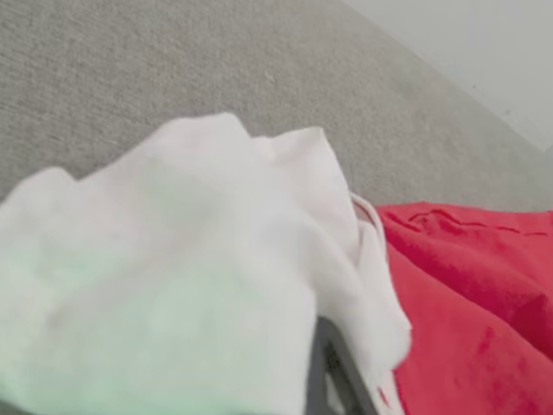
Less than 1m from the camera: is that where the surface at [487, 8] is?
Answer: Yes.
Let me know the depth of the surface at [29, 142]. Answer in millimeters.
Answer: 172mm or so.
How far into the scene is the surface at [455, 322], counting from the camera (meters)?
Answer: Roughly 0.228m from the viewpoint.
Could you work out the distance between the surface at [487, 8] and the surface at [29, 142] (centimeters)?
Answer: 58.7cm
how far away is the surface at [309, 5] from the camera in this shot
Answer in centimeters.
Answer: The depth is 33.4cm.
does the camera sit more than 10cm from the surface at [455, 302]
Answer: Yes.
